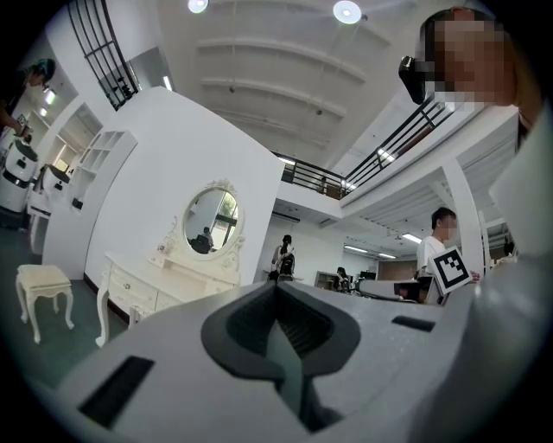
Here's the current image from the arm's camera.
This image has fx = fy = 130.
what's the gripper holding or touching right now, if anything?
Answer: It doesn't appear to be holding or touching anything.
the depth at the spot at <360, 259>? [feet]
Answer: 16.1
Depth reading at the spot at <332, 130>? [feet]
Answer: 14.7
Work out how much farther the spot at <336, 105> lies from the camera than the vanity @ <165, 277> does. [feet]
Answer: 9.6
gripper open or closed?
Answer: Can't tell, jaws aren't clearly visible.
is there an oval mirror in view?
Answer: Yes, there is.
